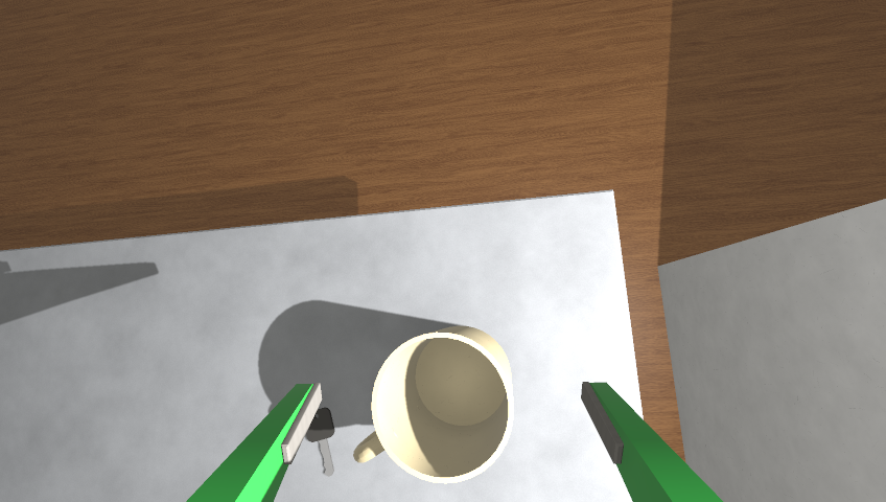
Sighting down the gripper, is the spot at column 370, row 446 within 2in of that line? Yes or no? No
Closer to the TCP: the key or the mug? The mug
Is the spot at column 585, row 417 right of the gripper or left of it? Right
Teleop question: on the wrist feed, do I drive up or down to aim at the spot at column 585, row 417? Down
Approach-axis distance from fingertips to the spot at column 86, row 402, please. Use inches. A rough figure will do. Roughly 9in
